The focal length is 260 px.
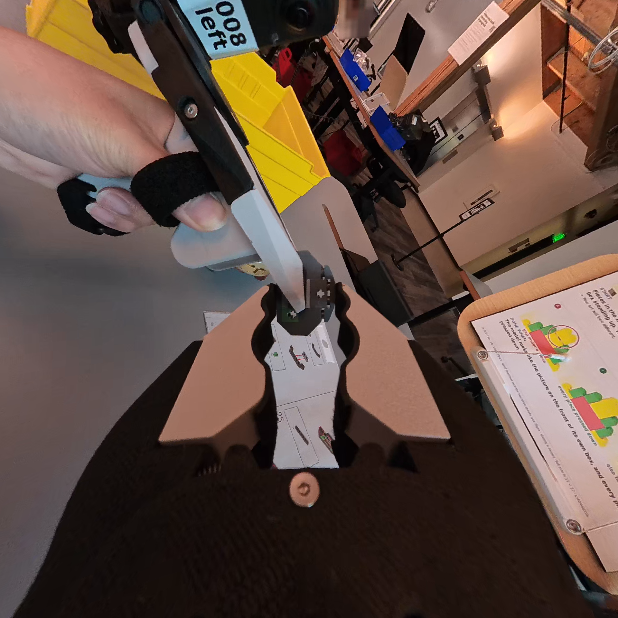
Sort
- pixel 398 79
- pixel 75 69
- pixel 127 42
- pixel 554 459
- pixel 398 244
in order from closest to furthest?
1. pixel 75 69
2. pixel 127 42
3. pixel 554 459
4. pixel 398 79
5. pixel 398 244

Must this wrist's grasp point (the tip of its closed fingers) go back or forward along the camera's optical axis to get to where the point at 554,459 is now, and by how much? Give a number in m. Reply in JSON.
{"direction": "forward", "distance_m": 0.148}

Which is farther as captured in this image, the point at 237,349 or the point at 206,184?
the point at 206,184

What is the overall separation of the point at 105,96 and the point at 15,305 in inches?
5.32

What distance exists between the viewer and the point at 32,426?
5.58 inches

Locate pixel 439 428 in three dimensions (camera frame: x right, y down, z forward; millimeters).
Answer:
(33, 30, 65)

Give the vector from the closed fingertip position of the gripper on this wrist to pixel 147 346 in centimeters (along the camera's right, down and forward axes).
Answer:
(-12.3, 4.2, 4.7)

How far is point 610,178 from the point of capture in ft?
16.30

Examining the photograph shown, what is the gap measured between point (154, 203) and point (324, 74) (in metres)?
4.44

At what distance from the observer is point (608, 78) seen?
3332mm

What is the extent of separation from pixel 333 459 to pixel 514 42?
7135mm

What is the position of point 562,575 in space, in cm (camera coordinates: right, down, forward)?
(4.2, 4.4, 4.3)

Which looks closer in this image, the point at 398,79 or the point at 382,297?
the point at 382,297

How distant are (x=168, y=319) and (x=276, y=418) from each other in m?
0.17

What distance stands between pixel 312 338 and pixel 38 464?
25.3cm

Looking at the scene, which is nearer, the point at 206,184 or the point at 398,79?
the point at 206,184

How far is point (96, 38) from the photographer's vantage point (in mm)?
194

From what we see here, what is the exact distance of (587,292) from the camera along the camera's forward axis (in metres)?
0.33

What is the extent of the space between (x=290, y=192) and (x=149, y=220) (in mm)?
263

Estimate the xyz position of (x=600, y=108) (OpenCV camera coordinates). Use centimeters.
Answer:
(431.4, -297.4, 384.2)

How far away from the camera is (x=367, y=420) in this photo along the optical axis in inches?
2.66

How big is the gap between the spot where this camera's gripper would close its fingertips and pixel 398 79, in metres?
2.53

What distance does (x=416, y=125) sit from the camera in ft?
5.88

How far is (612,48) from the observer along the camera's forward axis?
290.0 centimetres

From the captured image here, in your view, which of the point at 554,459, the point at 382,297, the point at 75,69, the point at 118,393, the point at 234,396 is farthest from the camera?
the point at 382,297

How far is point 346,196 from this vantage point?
71.7 cm

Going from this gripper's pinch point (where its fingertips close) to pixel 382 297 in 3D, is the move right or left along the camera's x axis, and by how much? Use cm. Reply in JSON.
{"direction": "right", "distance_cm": 14.1}
